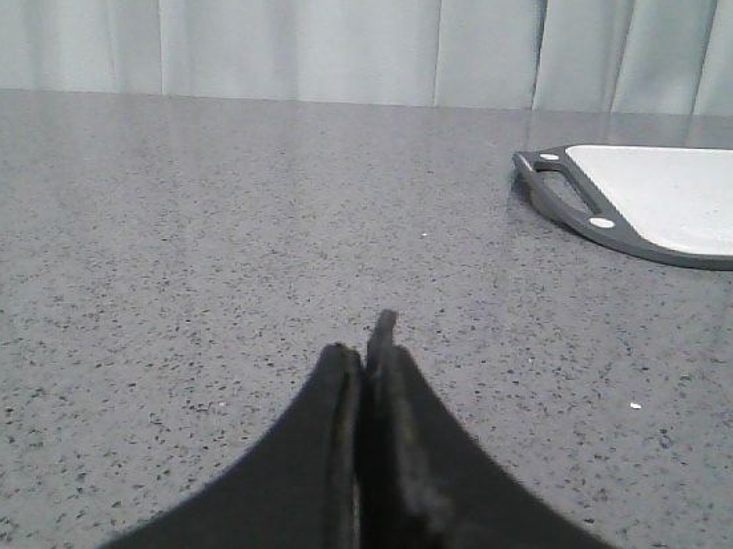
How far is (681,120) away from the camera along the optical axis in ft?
2.372

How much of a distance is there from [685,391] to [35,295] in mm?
298

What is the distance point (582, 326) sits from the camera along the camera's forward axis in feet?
1.017

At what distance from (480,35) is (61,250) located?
0.523 metres

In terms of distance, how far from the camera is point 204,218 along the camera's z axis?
0.419m

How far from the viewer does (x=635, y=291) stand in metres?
0.344

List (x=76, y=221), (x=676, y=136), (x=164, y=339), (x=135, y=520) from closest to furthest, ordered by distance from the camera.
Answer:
(x=135, y=520), (x=164, y=339), (x=76, y=221), (x=676, y=136)

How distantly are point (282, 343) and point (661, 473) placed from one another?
156 mm

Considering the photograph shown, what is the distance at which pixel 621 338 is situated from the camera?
0.302 meters

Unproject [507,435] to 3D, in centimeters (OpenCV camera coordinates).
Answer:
(5.1, 5.8, 23.9)

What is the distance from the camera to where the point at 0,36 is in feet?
2.403

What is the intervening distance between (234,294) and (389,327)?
0.697ft

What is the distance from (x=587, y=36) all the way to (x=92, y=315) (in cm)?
62.0

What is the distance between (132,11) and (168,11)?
40 millimetres

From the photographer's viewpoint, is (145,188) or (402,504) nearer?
(402,504)

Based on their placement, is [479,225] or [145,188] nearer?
[479,225]

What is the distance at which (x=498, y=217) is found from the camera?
434 millimetres

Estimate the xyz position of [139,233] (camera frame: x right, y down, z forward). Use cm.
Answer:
(-13.7, -2.5, 39.4)

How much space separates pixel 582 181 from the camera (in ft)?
1.606

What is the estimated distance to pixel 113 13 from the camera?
2.362ft

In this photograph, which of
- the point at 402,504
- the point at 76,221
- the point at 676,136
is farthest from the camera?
the point at 676,136

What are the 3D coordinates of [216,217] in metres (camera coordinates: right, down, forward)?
(-0.097, -0.037, 0.420)

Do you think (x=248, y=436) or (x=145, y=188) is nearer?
(x=248, y=436)
